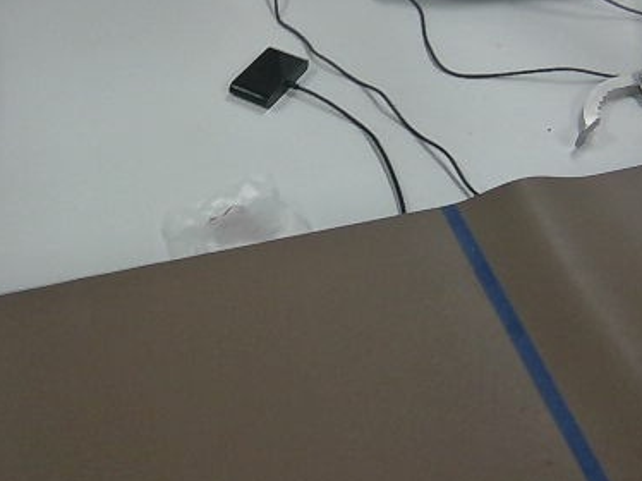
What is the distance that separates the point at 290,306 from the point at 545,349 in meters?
0.143

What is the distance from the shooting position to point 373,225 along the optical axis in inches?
19.98

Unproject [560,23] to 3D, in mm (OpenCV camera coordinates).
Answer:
(210, -190, 693)

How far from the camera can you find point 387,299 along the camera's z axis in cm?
46.7

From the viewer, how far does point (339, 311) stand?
1.516 ft

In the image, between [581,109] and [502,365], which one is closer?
[502,365]

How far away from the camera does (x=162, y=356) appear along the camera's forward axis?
44.2 cm

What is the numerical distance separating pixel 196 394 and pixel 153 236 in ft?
0.437

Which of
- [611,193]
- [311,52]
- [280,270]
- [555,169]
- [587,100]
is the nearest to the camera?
[280,270]

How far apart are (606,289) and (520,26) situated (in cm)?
30.4

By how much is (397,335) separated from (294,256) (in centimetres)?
8.2

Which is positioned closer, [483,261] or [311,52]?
[483,261]

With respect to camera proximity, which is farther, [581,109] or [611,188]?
[581,109]

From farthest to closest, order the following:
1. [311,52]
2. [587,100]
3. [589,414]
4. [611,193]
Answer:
[311,52]
[587,100]
[611,193]
[589,414]

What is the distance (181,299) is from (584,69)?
38.9 centimetres

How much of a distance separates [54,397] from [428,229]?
0.791 ft

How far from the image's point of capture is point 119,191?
55.1 cm

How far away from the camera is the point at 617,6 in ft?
2.322

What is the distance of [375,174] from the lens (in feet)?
1.851

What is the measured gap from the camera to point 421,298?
46.8 centimetres

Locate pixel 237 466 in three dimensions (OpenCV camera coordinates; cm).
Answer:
(-4.1, 11.1, 40.2)

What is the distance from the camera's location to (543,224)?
50.7 centimetres

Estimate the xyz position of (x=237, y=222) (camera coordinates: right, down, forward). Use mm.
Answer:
(-55, -12, 529)
